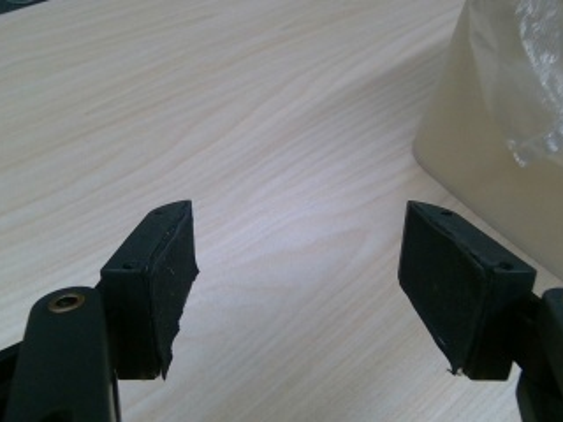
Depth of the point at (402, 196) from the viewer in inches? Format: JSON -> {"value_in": 9.1}
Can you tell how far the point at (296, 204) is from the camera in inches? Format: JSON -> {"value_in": 8.9}
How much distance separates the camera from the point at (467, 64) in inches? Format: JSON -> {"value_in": 7.1}
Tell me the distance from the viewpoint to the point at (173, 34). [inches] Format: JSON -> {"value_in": 12.8}
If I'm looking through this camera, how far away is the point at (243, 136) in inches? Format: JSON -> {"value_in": 10.1}
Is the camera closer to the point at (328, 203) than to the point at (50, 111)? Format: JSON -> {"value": true}
